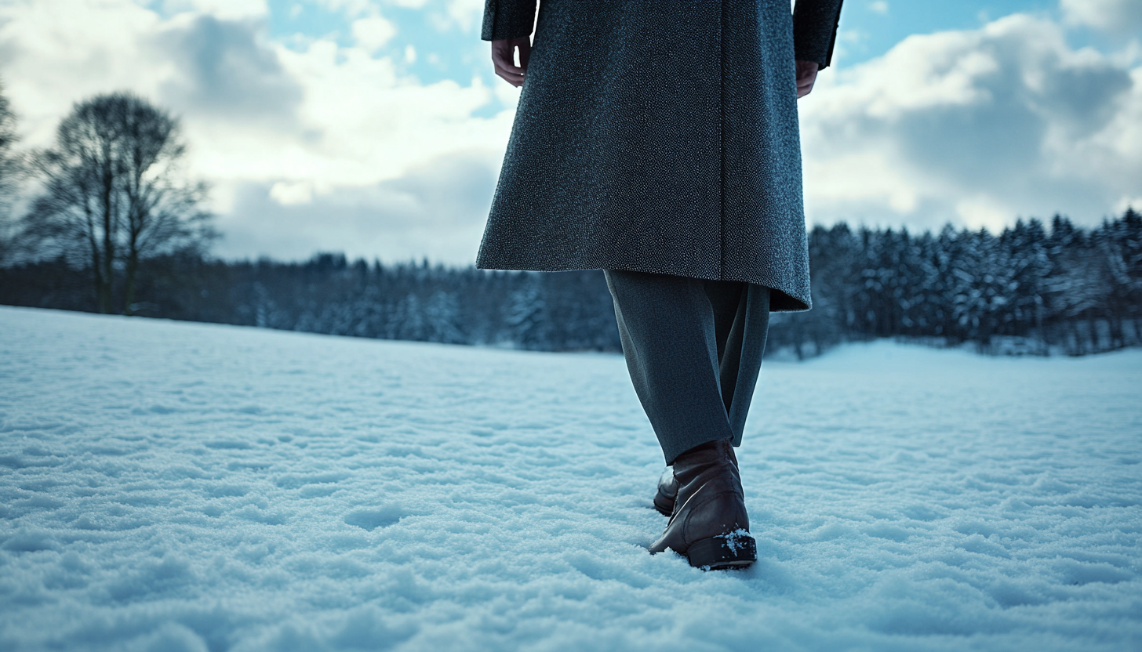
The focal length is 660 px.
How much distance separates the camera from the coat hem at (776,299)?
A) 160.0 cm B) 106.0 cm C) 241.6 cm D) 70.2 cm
B)
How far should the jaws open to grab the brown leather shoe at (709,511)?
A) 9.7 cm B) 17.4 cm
A)
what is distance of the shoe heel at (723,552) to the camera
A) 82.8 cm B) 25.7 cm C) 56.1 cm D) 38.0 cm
A)
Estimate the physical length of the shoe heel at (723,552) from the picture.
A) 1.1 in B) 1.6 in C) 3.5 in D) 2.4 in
C)
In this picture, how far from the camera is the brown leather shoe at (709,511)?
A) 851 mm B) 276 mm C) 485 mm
A)
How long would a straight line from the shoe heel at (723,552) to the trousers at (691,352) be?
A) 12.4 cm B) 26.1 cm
B)
